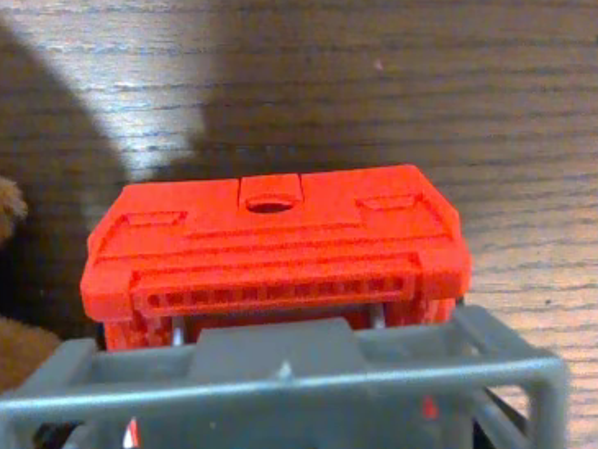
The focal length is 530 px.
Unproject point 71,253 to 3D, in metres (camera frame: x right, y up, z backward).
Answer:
(-0.049, -0.006, -0.113)

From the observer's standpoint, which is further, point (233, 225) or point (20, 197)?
point (20, 197)

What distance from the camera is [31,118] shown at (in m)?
0.102

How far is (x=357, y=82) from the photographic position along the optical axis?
0.106 metres

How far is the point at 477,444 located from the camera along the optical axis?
0.075 m

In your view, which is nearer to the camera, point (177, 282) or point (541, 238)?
point (177, 282)

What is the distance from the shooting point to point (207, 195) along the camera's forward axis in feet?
0.304

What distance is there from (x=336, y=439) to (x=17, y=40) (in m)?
0.090

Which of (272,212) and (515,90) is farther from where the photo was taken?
(515,90)

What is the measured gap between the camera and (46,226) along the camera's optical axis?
0.110 metres

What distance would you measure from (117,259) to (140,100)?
39 millimetres

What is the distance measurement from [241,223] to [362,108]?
0.131 ft

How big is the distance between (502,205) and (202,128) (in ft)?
0.217

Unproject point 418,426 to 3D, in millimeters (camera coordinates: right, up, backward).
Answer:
(15, -25, -67)

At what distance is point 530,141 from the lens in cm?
11.3

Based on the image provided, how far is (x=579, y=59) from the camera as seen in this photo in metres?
0.108

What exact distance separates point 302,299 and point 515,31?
0.229 ft

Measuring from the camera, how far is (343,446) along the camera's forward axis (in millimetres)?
66

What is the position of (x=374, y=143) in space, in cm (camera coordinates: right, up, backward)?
(1.5, 1.7, -11.0)

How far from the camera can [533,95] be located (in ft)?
0.359

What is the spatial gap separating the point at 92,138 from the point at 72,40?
0.019 metres
